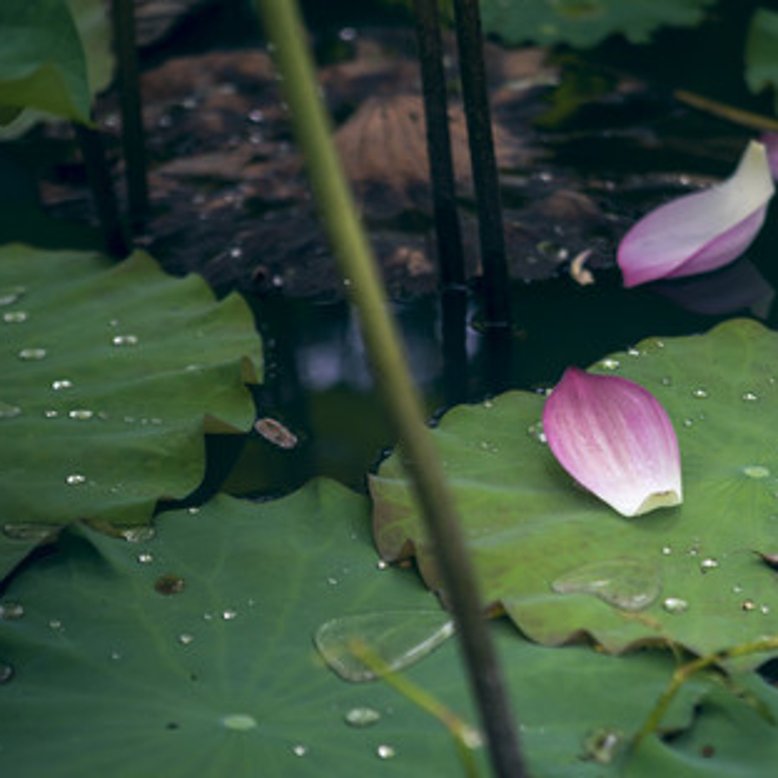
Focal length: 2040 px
Q: Would you say the lotus leaf located at (721,509) lies more than 90 cm from where the camera is?
A: Yes
Q: Please give distance of the lotus leaf located at (721,509) from the pink lotus petal located at (699,225).
A: 34.7 cm
Q: Distance from camera to the pink lotus petal located at (699,225): does it exceed 90 cm?
A: Yes
Q: Who is nearer to the camera, the point at (258,726) or the point at (46,415)?
A: The point at (258,726)
Q: What is the distance between the camera and the point at (340,559)?
A: 112.6 cm
